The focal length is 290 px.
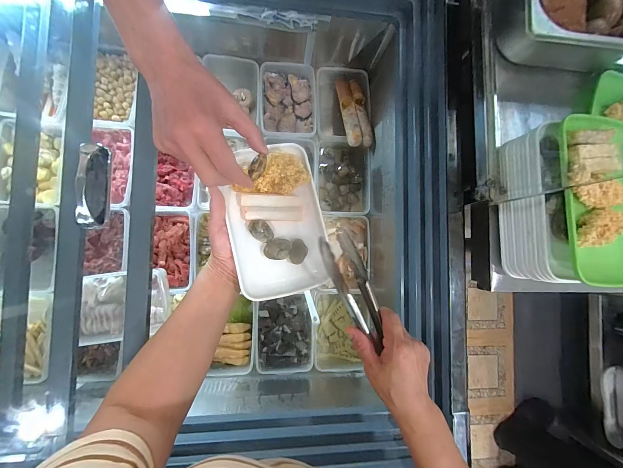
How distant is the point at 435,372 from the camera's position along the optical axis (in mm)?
470

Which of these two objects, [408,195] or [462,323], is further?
[408,195]

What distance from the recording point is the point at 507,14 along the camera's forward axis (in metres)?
0.473

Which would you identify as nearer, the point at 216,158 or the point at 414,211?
the point at 216,158

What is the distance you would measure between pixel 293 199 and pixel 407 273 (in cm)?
25.1

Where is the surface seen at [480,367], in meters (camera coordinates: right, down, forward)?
(0.754, 0.596, 1.278)

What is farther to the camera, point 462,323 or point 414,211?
point 414,211

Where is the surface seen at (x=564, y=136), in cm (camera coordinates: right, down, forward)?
(31.0, -11.9, 35.0)

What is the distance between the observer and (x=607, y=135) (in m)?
0.361

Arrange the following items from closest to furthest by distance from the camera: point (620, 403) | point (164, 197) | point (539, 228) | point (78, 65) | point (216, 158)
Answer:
point (216, 158) → point (539, 228) → point (78, 65) → point (164, 197) → point (620, 403)

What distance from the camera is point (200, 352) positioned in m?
0.350

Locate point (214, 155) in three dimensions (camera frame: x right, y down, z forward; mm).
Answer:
(-100, -80, 295)

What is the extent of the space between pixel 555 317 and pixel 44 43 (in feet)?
6.393

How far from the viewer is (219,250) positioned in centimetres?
39.3

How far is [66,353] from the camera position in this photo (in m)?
0.400

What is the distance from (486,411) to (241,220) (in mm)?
1469

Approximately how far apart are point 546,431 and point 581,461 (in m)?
0.134

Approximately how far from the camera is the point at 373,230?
663 mm

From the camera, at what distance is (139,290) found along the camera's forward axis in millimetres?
401

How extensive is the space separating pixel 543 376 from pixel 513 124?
1.489 m

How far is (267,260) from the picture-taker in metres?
0.408

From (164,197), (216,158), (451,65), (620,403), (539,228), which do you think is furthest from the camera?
(620,403)

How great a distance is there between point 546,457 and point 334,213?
1403mm
